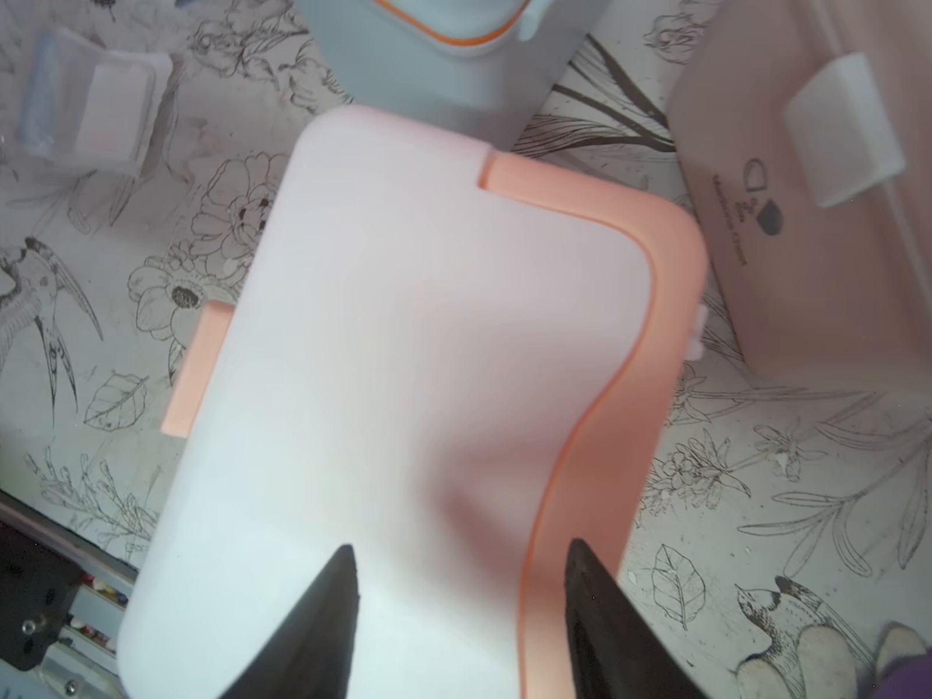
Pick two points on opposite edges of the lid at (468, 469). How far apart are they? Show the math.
Real span ≈ 16.1 cm
Endpoints: (179, 379), (632, 521)
Apparent span = √((632 − 179)² + (521 − 379)²) = 475 px
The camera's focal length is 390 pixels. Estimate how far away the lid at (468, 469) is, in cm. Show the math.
Depth = focal length × real span ÷ apparent span = 390 × 16.1 ÷ 475 = 13.2 cm
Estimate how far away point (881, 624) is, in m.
0.25
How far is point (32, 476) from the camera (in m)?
0.30
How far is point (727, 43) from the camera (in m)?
0.21
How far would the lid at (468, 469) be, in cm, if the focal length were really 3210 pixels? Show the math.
Depth = focal length × real span ÷ apparent span = 3210 × 16.1 ÷ 475 = 108.8 cm
